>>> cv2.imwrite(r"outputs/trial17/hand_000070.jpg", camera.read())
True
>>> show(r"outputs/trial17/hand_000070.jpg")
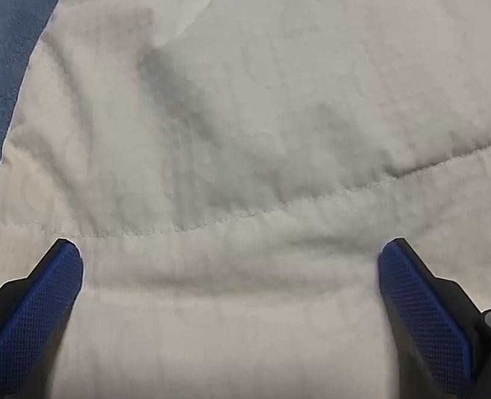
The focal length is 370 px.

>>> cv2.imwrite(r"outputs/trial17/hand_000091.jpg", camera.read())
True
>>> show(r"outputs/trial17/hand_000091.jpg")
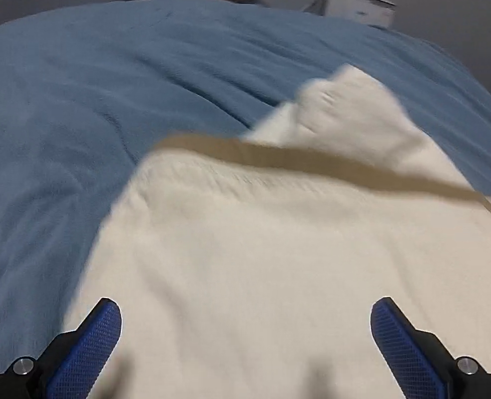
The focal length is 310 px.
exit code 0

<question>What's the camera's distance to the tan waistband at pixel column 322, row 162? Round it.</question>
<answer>26 centimetres</answer>
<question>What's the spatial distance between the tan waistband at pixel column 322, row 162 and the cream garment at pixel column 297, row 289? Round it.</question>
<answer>11 centimetres</answer>
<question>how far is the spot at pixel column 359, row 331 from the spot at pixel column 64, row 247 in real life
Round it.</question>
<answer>24 centimetres</answer>
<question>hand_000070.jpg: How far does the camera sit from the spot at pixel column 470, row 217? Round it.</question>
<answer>11 centimetres</answer>
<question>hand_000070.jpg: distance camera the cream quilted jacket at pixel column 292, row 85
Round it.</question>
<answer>13 centimetres</answer>
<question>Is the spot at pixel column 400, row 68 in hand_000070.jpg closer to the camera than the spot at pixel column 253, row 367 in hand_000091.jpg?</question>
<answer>Yep</answer>
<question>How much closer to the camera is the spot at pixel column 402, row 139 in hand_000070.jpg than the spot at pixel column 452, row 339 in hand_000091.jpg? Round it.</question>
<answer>6 centimetres</answer>
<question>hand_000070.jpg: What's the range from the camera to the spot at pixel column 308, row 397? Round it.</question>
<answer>10 centimetres</answer>
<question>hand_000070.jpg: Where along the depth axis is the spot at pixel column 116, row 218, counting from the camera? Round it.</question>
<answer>12 centimetres</answer>
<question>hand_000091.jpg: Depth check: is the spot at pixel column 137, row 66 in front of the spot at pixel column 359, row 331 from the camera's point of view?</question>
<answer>Nope</answer>
